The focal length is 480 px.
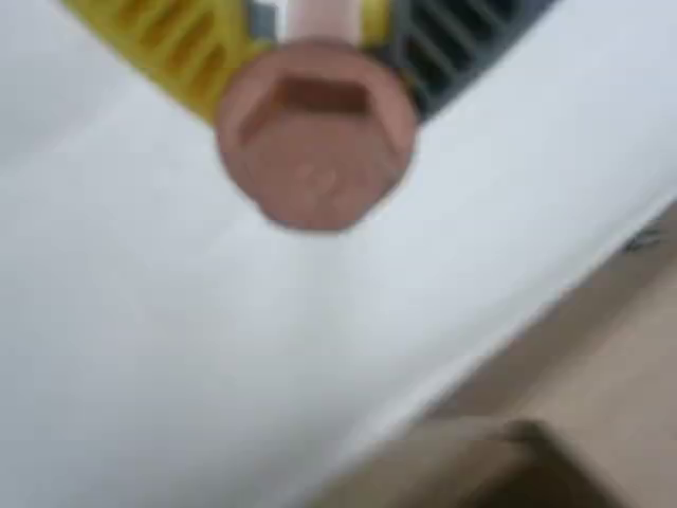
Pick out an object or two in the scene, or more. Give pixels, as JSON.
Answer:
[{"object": "copper-coloured hex-head bolt", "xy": [315, 144]}]

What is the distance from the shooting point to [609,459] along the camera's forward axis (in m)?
0.167

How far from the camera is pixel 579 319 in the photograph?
6.37 inches

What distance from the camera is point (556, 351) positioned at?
0.543 ft

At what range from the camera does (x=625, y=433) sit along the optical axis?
0.165 metres
